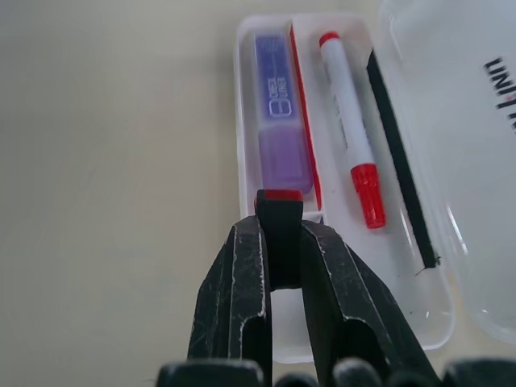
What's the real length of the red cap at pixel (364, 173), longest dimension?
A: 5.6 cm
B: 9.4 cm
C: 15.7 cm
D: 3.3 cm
D

